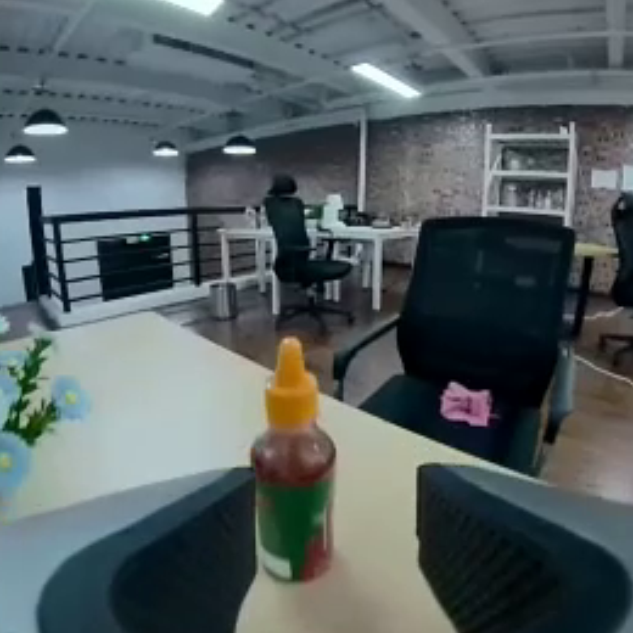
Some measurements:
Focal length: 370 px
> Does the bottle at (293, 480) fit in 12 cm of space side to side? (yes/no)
yes
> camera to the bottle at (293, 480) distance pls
roughly 0.204 m
